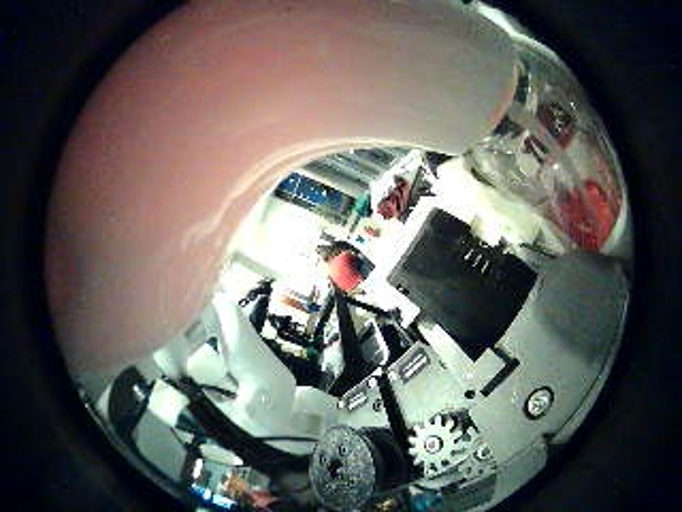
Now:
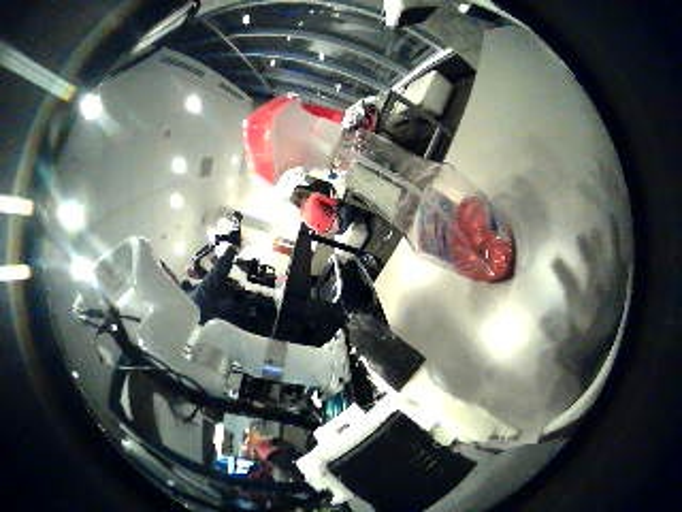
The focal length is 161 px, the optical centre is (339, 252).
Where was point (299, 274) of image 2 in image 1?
[348, 337]
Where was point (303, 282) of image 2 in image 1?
[354, 346]
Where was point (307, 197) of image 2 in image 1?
[334, 257]
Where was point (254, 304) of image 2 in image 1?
[291, 363]
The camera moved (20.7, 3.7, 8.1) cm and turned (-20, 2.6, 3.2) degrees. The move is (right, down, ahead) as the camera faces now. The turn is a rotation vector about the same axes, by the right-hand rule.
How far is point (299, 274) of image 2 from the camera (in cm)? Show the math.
In image 1: (348, 337)
Lens distortion: too large to triangulate
Depth ≈ 72.0 cm
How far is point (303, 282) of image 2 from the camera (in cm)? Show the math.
In image 1: (354, 346)
Lens distortion: too large to triangulate
Depth ≈ 68.3 cm
